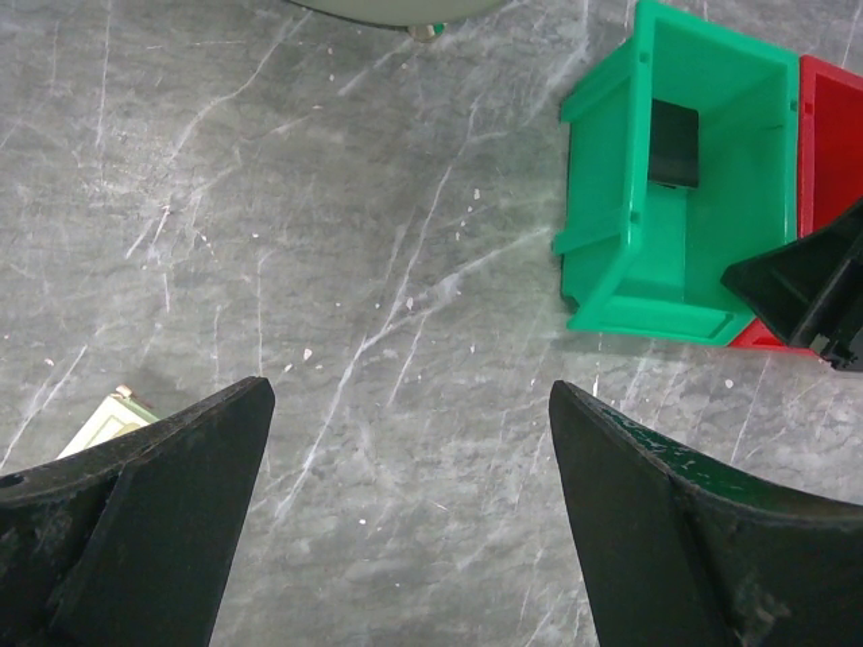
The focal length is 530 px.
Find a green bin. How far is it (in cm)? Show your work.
Location: (593, 243)
Edge pixels: (570, 165), (796, 179)
Span in the image = √((796 - 570)² + (179 - 165)²) = 226 px
True span ≈ 13.1 cm
Depth = focal length · true span / span in the image = 530 · 13.1 / 226 = 30.7 cm
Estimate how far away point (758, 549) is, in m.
0.061
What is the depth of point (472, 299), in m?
0.331
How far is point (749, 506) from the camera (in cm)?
6.8
